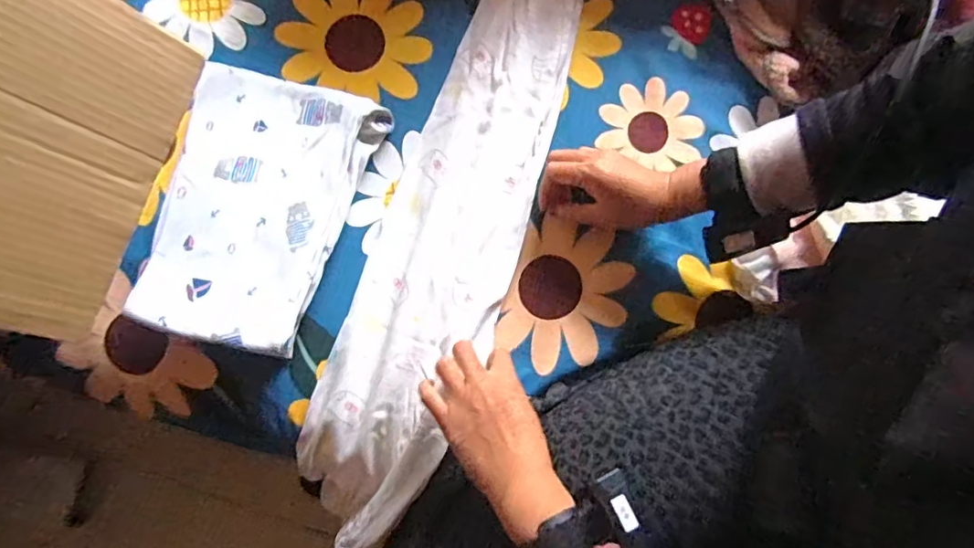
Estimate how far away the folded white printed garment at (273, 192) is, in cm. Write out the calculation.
Endpoints: (301, 84), (217, 343)
Actual size ≈ 25.8 cm
Size in pixels = sqrt((301 - 217)^2 + (343 - 84)^2) = 272 px
Focal length ≈ 560 px
Distance from the camera = focal length * actual size / size in pixels = 560 * 25.8 / 272 = 53.1 cm
